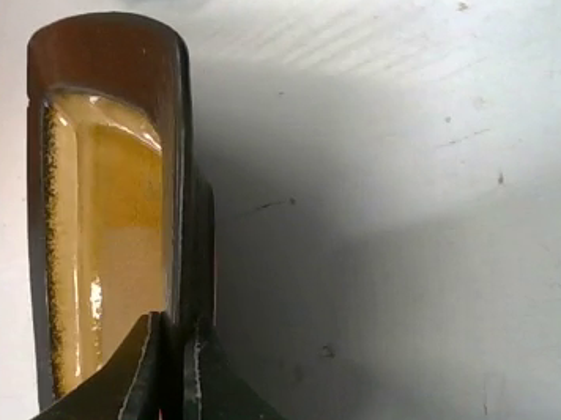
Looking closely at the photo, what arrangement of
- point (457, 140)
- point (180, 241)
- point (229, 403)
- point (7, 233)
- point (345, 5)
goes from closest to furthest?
point (229, 403) → point (180, 241) → point (457, 140) → point (345, 5) → point (7, 233)

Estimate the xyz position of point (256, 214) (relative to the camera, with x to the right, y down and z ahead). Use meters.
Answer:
(-0.009, 0.002, 0.207)

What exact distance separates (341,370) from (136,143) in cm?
9.9

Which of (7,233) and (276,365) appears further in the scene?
(7,233)

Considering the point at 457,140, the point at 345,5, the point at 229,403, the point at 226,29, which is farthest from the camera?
the point at 226,29

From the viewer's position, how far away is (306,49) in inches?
7.59

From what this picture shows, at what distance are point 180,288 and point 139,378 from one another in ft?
0.117

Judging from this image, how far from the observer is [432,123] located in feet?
0.530

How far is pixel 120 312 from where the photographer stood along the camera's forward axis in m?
0.210

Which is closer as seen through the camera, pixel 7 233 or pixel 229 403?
pixel 229 403

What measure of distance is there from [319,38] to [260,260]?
71 millimetres

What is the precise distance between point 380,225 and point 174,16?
0.127 meters

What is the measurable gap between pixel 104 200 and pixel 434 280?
0.389 feet

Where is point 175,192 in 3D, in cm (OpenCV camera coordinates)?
(-2.3, -0.4, 13.6)

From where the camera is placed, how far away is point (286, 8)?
199 millimetres

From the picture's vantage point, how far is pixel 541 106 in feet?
0.470

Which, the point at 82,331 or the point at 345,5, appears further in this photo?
the point at 82,331

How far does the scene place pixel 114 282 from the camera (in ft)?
0.700

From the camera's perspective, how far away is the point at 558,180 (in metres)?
0.140

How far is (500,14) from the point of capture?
0.150 metres

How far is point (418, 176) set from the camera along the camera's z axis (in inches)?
6.46

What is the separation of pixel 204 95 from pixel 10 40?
7.87 inches

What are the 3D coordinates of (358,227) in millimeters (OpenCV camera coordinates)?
(21, 5, 177)
